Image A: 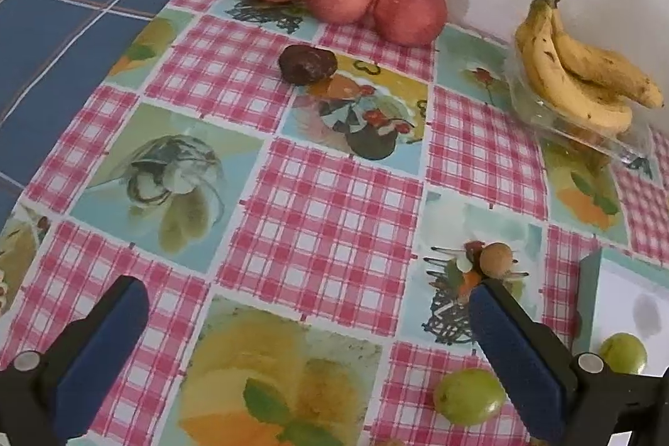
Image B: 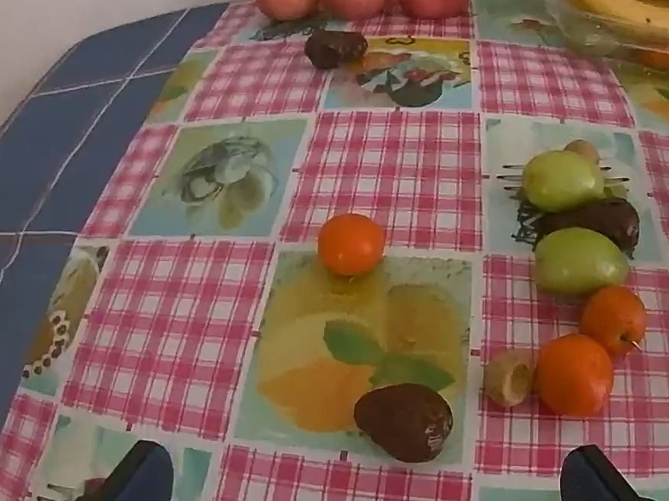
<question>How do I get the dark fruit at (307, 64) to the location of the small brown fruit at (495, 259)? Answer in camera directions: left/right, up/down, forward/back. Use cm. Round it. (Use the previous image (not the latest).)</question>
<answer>13 cm to the right, 15 cm down and 6 cm back</answer>
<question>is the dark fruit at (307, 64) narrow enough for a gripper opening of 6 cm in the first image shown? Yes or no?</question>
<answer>yes</answer>
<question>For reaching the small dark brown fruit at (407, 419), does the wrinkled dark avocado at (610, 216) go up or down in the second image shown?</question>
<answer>down</answer>
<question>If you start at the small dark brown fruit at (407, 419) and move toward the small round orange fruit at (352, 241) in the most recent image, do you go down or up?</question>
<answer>up</answer>
